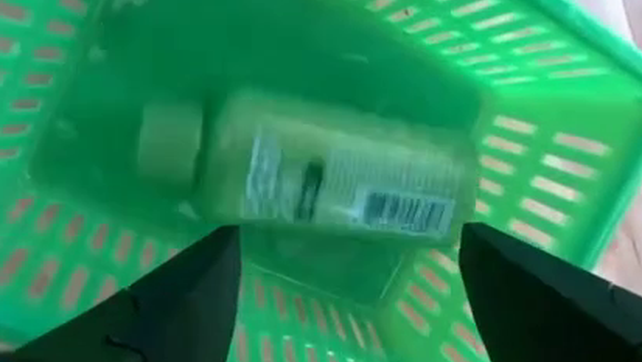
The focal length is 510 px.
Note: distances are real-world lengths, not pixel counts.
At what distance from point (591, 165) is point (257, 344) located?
0.334 feet

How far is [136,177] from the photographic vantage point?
0.15 metres

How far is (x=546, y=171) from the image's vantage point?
0.483 ft

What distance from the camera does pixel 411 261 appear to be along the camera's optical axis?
175mm

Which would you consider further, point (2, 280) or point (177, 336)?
point (2, 280)

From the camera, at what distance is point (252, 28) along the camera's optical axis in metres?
0.14

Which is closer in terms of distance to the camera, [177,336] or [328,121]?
[177,336]

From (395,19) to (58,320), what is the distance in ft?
0.39

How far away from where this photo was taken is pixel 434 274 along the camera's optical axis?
0.552 ft

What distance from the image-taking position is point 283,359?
0.446ft

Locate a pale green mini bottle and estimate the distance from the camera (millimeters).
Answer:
[317, 171], 129 millimeters

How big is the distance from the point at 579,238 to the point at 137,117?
12.6cm

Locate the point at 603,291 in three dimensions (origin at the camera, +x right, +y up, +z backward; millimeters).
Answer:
(41, -16, -73)

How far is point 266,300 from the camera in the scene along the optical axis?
15.2cm

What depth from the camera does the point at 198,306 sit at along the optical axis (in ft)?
0.25

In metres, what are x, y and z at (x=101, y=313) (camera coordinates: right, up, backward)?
(-0.029, -0.017, -0.066)

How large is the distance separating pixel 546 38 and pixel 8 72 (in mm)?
125

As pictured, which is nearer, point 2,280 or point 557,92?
point 2,280
